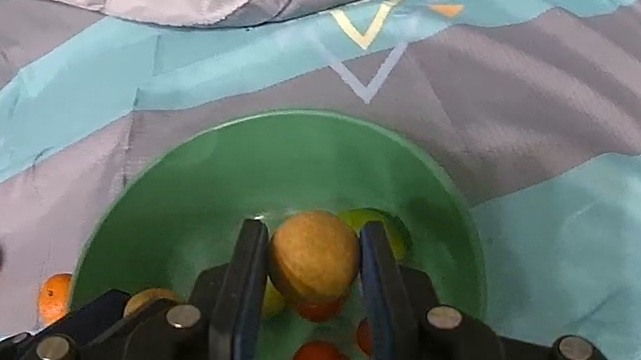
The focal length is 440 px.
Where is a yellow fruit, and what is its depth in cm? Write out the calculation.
Position in the image: (314, 251)
Edges: (314, 210), (314, 303)
Apparent size = 303 - 210 = 93 px
True size ≈ 2.4 cm
Depth = focal length * true size / apparent size = 440 * 2.4 / 93 = 11.4 cm
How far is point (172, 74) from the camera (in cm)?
39.5
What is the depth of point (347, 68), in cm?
36.2
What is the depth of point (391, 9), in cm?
39.2
